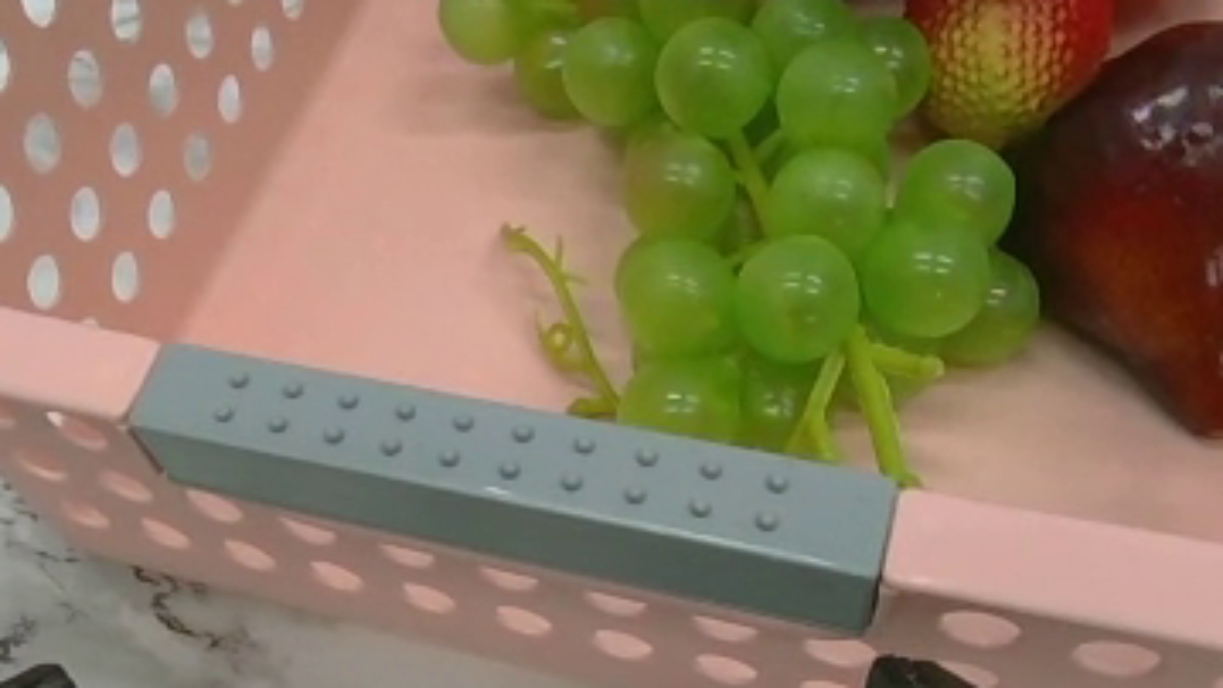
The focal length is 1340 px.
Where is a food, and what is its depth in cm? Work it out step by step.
Position in the image: (1163, 192)
Edge pixels: (1116, 360), (1202, 24)
Apparent size = √((1202 − 1116)² + (360 − 24)²) = 347 px
True size ≈ 5.2 cm
Depth = focal length × true size ÷ apparent size = 1340 × 5.2 ÷ 347 = 20.1 cm
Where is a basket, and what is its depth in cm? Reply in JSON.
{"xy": [151, 192], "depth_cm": 23.6}
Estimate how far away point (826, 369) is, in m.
0.204
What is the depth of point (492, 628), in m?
0.197
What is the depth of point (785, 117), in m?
0.212
